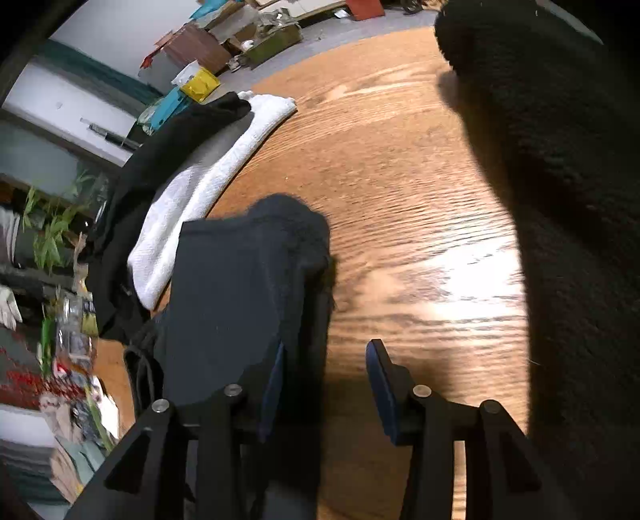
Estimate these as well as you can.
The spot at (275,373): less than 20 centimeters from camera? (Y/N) Y
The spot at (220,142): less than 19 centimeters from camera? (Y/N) N
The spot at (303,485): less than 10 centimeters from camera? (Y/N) N
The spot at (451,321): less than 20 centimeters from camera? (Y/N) Y
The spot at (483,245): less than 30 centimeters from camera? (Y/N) Y
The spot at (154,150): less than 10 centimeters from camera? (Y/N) N
